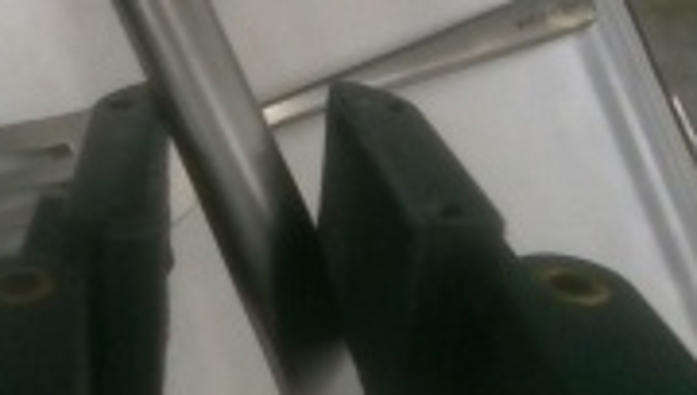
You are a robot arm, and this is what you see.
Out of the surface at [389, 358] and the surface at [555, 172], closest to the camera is the surface at [389, 358].
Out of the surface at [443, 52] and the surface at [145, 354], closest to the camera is the surface at [145, 354].
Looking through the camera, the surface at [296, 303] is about 8.7 cm away.
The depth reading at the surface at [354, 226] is 8.6 cm.
